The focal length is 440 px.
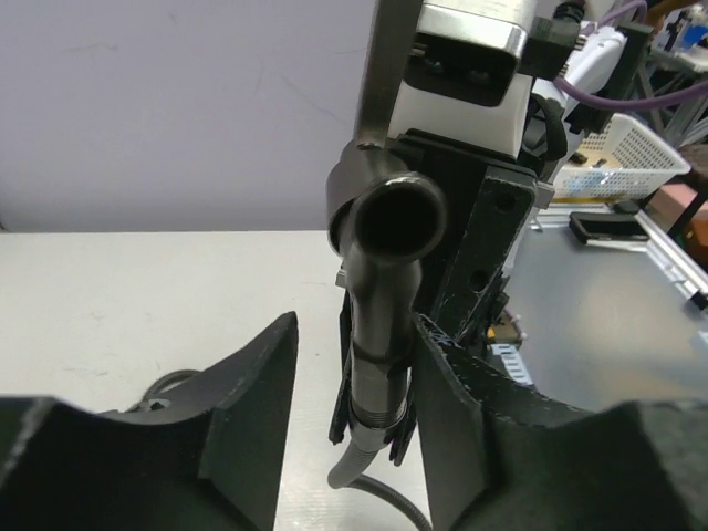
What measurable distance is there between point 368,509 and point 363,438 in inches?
14.04

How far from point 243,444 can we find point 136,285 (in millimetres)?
656

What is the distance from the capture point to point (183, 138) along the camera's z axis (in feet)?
2.336

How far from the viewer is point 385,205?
3.85 inches

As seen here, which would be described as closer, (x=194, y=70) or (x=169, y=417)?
(x=169, y=417)

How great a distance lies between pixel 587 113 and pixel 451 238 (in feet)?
1.244

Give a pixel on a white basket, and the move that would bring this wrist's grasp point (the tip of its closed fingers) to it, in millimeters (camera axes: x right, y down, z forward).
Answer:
[618, 148], offset (695, -344, 987)

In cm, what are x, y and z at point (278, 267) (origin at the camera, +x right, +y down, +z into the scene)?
(-13.1, -0.9, 72.7)

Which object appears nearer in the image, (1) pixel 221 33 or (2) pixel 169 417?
(2) pixel 169 417

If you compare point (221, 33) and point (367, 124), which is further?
point (221, 33)

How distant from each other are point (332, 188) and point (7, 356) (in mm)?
626

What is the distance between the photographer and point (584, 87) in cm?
39.3

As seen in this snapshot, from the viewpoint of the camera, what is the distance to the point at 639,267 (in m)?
0.837

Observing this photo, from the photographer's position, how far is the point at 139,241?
735 mm

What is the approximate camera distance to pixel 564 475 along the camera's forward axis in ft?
0.149

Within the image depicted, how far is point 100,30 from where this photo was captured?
59.0cm

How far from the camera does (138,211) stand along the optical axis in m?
0.795

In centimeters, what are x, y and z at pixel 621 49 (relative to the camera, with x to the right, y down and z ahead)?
(25.3, -21.4, 41.1)
